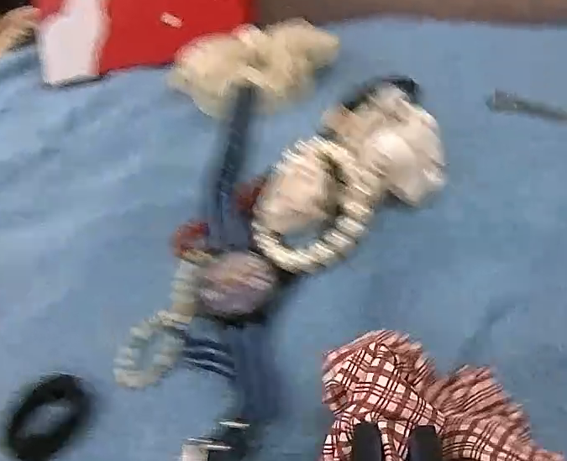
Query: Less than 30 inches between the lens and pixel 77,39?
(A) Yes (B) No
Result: (A) Yes
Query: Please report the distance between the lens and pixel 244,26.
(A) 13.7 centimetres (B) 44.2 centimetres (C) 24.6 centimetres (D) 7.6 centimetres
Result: (B) 44.2 centimetres
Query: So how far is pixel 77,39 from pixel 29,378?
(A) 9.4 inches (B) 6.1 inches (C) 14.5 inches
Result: (C) 14.5 inches
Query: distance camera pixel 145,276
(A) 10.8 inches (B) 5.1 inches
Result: (A) 10.8 inches
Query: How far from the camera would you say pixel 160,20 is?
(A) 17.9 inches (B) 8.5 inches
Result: (A) 17.9 inches
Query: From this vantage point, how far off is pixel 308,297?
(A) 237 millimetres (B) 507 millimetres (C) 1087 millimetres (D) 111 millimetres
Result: (A) 237 millimetres
